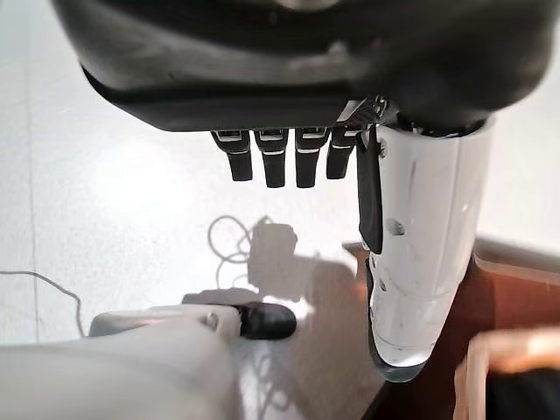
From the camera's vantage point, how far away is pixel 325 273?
0.551 metres

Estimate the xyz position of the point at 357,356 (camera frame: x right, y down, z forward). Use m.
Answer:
(0.132, 0.279, 0.515)

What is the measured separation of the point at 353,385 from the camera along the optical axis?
50.1 cm

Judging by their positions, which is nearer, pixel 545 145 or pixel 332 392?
pixel 332 392

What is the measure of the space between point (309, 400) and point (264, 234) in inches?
12.12

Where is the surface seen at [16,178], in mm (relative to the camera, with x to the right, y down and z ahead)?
(-505, -51, 514)

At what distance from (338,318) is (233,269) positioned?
22.1cm

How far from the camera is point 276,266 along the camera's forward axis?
54.4cm

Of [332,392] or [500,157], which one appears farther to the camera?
[500,157]

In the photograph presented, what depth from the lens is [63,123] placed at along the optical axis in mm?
553

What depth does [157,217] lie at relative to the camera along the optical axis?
53.8 cm

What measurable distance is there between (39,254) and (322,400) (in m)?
0.567

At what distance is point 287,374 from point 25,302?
0.474 m

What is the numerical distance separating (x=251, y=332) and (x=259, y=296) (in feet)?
0.224

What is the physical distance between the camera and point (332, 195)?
597 millimetres

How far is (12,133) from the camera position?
534 mm

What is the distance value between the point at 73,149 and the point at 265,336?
514 millimetres

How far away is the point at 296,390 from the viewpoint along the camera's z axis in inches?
19.45

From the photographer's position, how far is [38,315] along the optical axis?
0.474 meters

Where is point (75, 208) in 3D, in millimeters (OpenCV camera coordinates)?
(-394, 4, 518)
